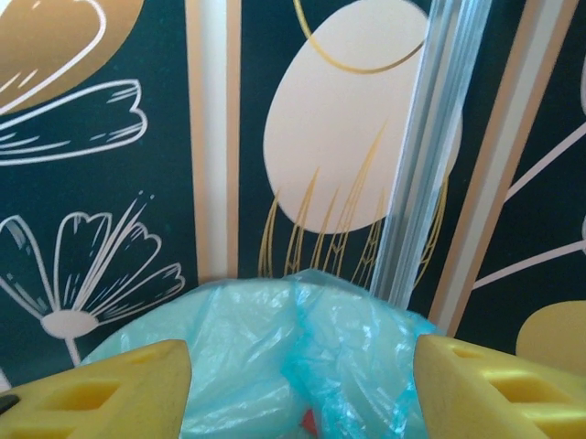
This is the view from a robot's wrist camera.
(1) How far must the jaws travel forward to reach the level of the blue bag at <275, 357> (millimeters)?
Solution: Approximately 131 mm.
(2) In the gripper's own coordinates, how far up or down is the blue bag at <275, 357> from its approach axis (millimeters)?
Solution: It's 140 mm down.
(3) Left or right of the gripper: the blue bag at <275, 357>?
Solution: Left, no doubt.
